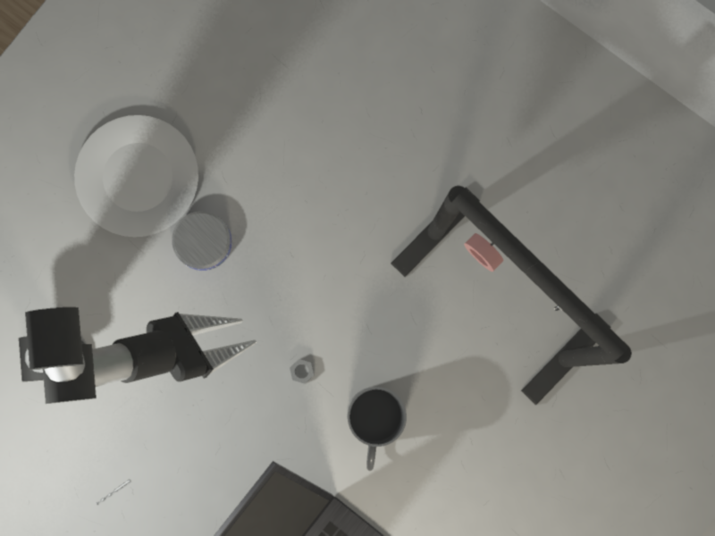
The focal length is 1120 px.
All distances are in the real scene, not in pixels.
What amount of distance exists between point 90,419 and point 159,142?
420 millimetres

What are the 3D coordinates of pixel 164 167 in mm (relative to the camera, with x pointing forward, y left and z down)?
(1673, 287, -150)

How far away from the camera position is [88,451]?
1633mm

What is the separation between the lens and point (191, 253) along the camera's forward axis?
162.9cm

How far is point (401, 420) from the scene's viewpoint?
160.4 centimetres

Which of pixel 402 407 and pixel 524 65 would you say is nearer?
pixel 402 407

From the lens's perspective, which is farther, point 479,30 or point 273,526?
point 479,30

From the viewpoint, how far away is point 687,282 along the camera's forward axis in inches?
65.81

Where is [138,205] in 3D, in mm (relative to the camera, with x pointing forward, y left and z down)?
(1666, 324, -92)

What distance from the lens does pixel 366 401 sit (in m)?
1.642

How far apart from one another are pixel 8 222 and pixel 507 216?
74.0 centimetres

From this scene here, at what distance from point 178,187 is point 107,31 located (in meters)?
0.264

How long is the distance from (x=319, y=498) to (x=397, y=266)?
13.91 inches

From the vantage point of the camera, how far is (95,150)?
1.666 meters

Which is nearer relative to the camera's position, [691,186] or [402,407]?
[402,407]

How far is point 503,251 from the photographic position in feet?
4.371

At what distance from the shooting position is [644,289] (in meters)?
1.670

